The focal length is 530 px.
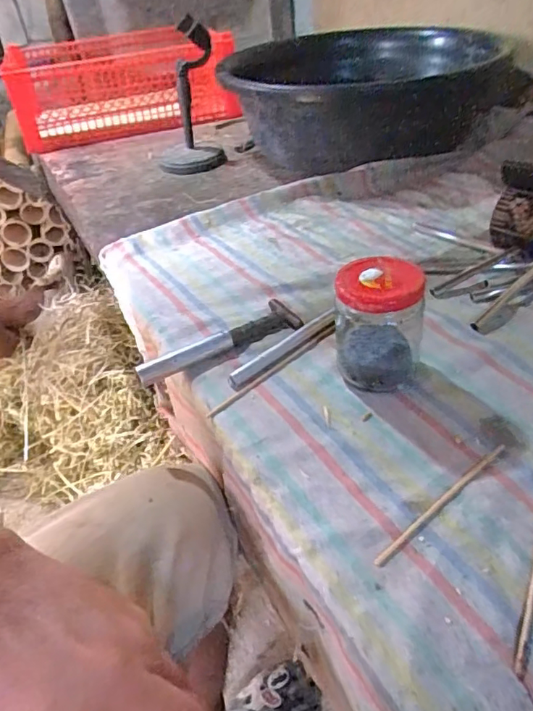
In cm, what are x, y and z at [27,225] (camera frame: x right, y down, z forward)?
(-67.2, -36.5, 148.5)

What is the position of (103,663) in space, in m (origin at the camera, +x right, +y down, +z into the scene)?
(-0.064, 0.121, 0.207)

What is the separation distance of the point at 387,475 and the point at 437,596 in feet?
0.290

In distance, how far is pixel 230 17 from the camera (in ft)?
4.842

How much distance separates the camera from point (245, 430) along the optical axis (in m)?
0.409

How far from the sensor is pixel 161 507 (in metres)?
0.411

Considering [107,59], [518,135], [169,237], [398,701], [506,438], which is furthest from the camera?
[107,59]

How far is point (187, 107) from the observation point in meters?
1.082

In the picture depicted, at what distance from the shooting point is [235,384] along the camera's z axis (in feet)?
1.463

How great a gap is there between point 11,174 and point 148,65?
431mm

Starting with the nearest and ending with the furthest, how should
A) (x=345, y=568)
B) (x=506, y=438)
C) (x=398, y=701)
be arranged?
(x=398, y=701) → (x=345, y=568) → (x=506, y=438)

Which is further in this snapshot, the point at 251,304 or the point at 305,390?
the point at 251,304

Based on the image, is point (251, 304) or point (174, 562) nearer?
point (174, 562)

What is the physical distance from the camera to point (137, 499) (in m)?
0.415

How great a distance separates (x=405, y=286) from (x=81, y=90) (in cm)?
92.6

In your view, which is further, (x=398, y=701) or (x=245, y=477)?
(x=245, y=477)

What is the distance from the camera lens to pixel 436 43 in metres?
0.850

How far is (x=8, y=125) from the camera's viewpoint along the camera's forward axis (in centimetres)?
150.0

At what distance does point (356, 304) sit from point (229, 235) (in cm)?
33.5

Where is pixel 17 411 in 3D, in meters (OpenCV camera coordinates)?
(-0.513, 0.116, 1.091)

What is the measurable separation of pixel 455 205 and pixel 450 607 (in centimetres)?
52.2

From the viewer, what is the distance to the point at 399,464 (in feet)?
1.231

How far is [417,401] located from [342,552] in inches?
5.59
